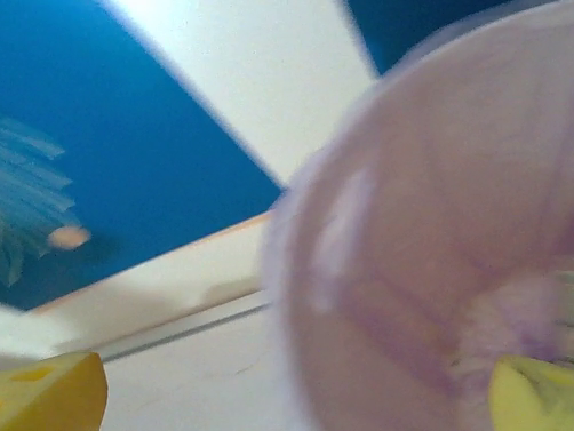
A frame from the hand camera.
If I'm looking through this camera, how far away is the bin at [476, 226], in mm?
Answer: 351
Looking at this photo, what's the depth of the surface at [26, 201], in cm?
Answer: 41.7
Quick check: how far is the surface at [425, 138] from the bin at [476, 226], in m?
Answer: 0.114
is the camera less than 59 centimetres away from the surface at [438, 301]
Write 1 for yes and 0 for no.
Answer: 1
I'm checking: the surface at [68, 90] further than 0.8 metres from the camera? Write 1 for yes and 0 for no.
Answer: 0
